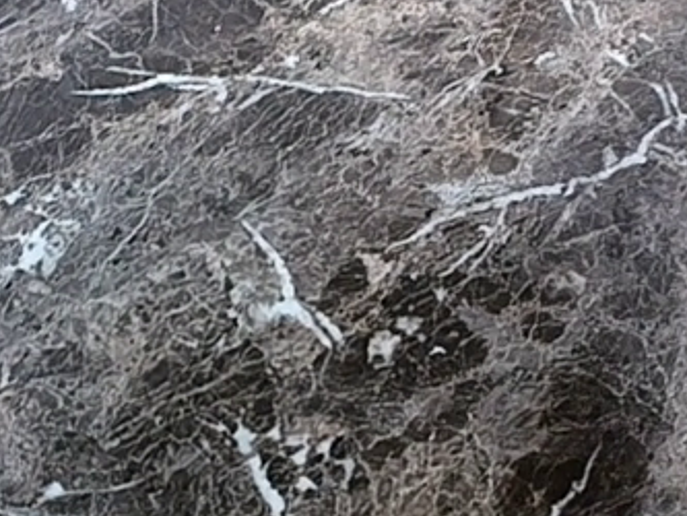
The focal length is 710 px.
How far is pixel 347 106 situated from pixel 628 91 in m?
0.15

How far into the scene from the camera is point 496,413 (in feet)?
0.90

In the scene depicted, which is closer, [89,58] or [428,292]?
[428,292]

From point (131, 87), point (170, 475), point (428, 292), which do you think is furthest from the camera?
point (131, 87)

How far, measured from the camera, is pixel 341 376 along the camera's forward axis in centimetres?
27.8

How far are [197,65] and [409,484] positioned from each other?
0.23 m

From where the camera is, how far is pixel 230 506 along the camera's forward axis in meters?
0.25

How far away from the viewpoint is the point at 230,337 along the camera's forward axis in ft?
0.93

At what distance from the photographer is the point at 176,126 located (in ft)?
1.10

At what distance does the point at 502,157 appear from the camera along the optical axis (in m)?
0.33

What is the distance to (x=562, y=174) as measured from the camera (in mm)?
331

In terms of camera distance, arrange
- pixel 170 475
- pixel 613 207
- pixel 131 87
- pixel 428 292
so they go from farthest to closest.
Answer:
pixel 131 87 > pixel 613 207 > pixel 428 292 > pixel 170 475

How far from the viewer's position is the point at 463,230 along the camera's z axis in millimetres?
313

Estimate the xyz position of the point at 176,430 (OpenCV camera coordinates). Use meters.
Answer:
(-0.064, 0.067, 0.264)

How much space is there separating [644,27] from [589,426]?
24.6cm

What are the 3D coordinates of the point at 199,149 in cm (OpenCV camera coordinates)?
(-6.7, -5.2, 32.8)

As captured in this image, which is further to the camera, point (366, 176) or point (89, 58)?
point (89, 58)

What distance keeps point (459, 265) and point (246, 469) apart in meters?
0.12

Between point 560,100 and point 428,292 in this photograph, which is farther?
point 560,100

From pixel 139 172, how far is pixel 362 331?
129mm

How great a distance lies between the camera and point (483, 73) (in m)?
0.36

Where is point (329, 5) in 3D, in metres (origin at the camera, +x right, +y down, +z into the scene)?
(-0.004, -0.140, 0.380)

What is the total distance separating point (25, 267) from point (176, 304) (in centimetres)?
7.4
